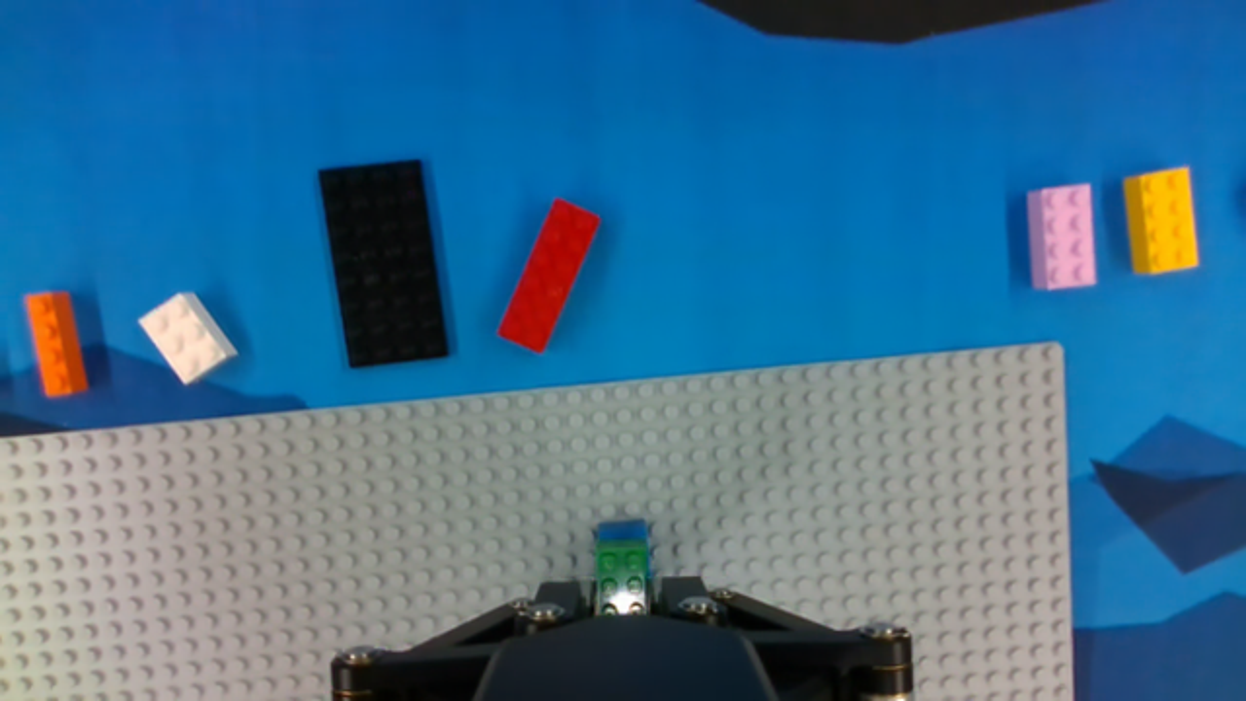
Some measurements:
Since the long red Lego block at (549, 277) won't move, the blue cloth at (781, 176) must go to the left in the image to meet it.
In this photo, the way the orange Lego block at (55, 341) must go, left or right, to reach the flat black plate at (382, 263) is right.
Compared with the long red Lego block at (549, 277), the yellow Lego block at (1159, 221) sits to the right in the photo.
The horizontal direction the pink Lego block at (1062, 238) must move in the image to reach the white Lego block at (189, 335) is left.
In this photo, the way the long red Lego block at (549, 277) must go, left or right, to reach the grey baseplate is left.
In image terms, the vertical direction the blue cloth at (781, 176) must move to reach the orange Lego block at (55, 341) is down.
In image terms, the vertical direction the grey baseplate must move to reach the yellow Lego block at (1159, 221) is up.
